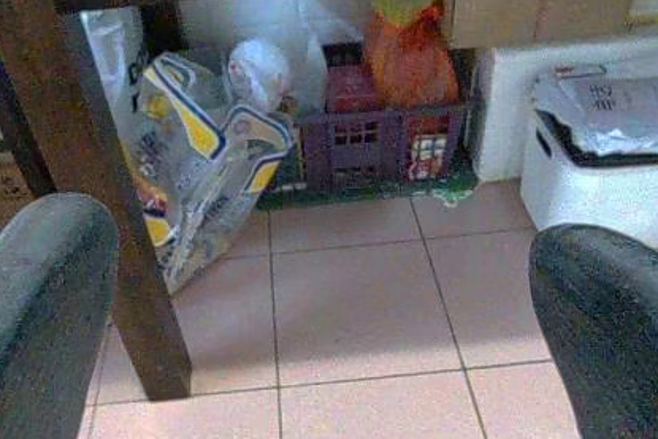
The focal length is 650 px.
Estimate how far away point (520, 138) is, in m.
1.122
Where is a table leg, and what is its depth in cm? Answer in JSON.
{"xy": [65, 108], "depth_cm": 57.6}
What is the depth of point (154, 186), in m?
1.024
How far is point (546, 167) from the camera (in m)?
1.000
